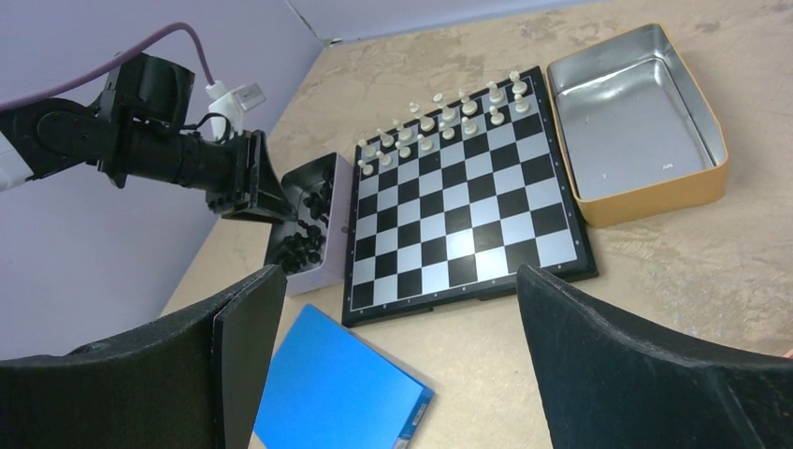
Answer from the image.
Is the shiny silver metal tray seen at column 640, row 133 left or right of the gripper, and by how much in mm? right by 237 mm
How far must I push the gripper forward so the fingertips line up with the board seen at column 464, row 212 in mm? 218 mm
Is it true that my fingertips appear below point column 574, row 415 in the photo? no
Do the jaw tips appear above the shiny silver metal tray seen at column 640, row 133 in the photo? no
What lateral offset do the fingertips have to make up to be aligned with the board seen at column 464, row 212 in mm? right by 69 mm
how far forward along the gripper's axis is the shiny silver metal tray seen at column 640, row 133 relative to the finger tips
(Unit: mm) 246 mm
